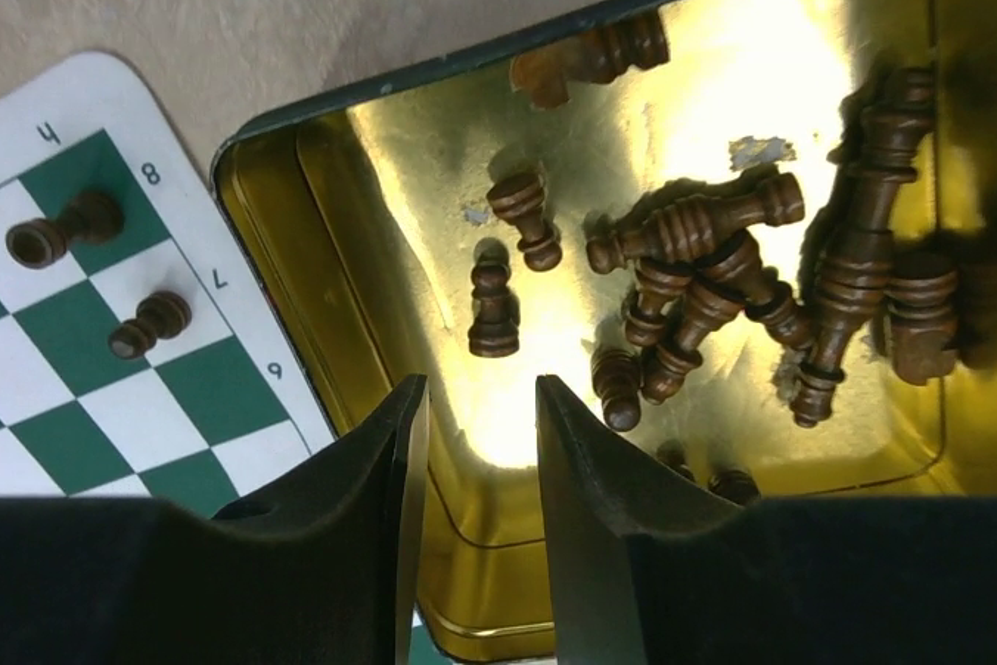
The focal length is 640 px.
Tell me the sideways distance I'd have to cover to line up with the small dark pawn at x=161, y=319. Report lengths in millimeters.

left by 105 mm

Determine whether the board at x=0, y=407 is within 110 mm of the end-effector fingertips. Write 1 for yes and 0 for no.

0

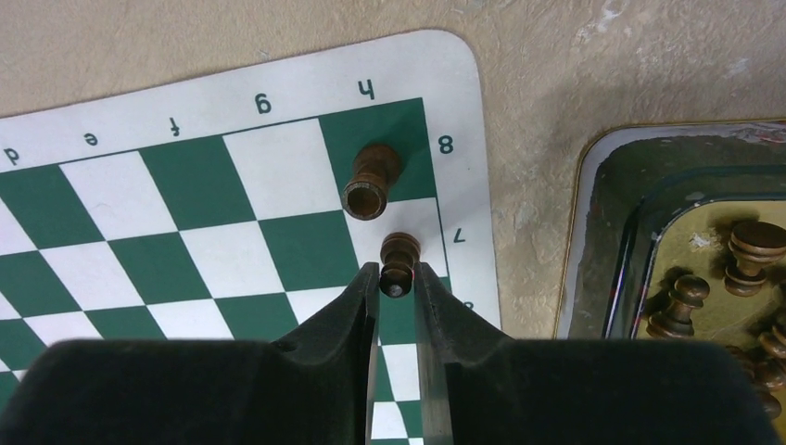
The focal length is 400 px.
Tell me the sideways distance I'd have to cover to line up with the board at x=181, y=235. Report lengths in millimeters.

left by 93 mm

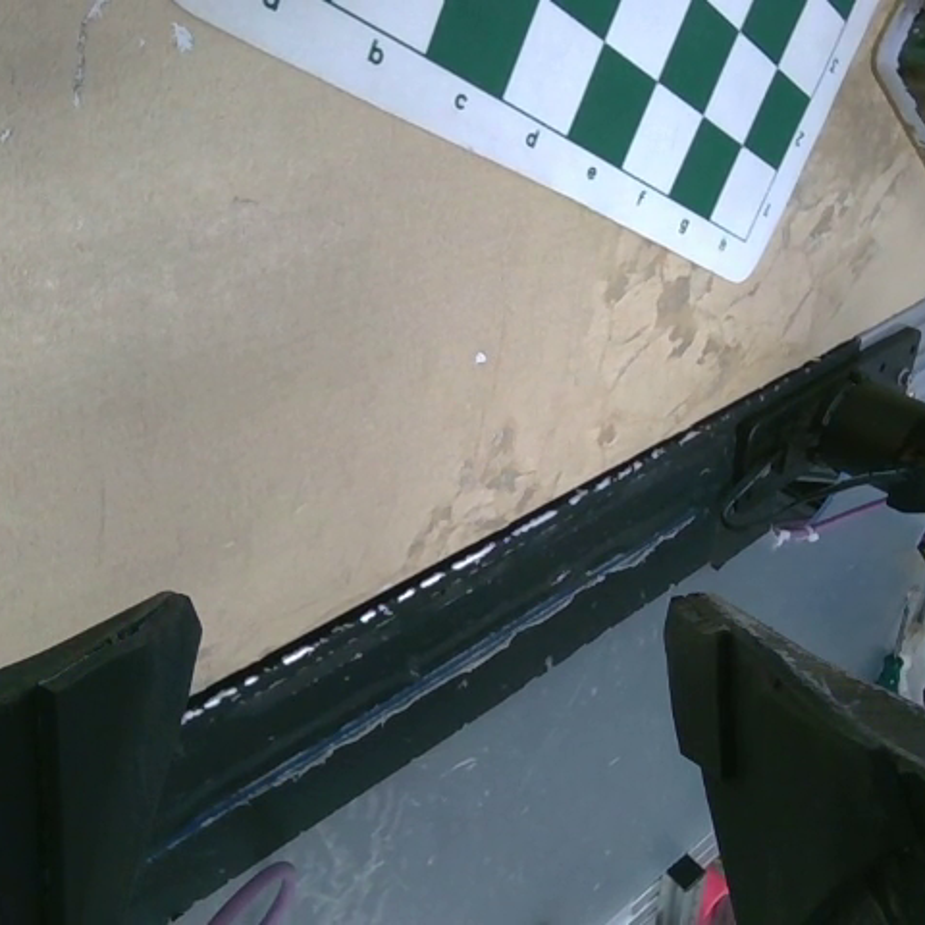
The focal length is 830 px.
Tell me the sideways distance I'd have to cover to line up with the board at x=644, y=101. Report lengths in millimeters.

right by 74 mm

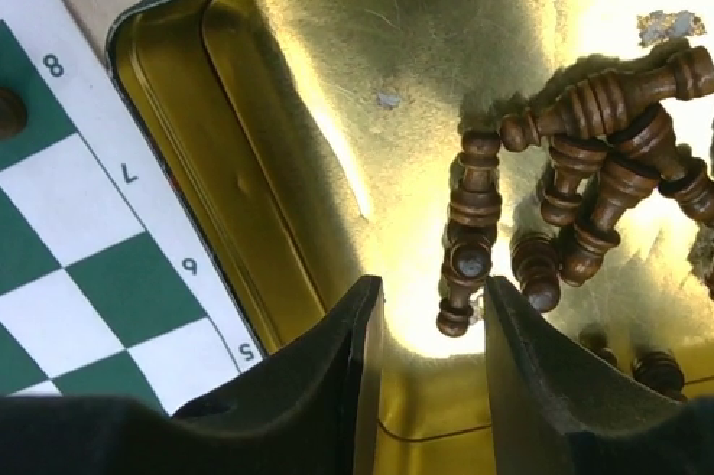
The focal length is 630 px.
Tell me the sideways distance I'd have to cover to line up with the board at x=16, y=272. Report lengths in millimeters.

left by 147 mm

